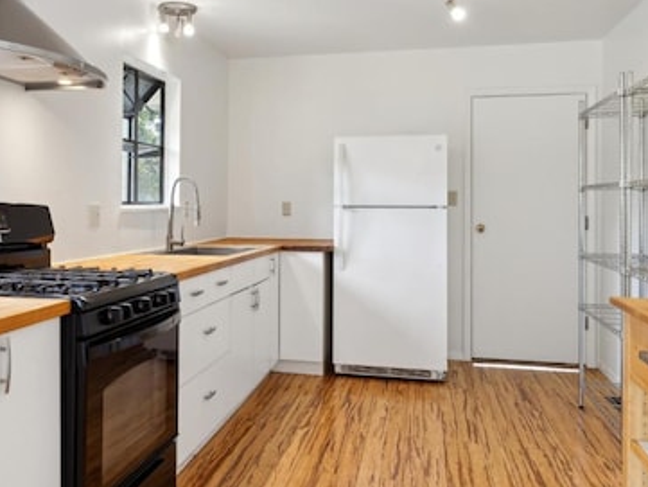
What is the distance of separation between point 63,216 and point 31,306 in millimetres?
1285

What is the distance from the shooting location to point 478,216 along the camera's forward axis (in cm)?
499

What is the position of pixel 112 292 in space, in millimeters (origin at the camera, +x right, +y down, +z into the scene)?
(-638, 145, 1965)

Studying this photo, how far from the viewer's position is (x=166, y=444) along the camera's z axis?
243cm

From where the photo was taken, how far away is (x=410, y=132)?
5.04 metres

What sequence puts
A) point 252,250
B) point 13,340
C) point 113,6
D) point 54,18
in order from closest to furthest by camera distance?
point 13,340, point 54,18, point 113,6, point 252,250

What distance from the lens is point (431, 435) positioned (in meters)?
3.44

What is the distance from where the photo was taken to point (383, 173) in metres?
4.38

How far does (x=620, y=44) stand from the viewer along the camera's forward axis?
4.39 m

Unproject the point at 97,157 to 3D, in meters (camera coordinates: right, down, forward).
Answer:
(-1.10, -0.42, 3.13)

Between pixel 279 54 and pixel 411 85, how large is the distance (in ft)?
3.40

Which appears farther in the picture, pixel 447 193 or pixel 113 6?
pixel 447 193

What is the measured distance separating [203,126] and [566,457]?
3.02 meters

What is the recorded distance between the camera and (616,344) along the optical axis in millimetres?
4429

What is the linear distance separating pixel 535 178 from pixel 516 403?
66.1 inches

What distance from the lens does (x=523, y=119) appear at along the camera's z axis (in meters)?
4.92

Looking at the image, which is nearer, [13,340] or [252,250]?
[13,340]

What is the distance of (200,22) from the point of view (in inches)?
163

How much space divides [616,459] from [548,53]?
2.88 m

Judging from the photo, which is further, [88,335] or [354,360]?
[354,360]

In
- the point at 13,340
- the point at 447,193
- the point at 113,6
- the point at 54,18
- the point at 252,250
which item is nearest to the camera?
the point at 13,340

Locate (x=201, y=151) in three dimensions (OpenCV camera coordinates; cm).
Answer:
(-87, -65, 463)

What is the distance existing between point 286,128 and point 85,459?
3703 millimetres
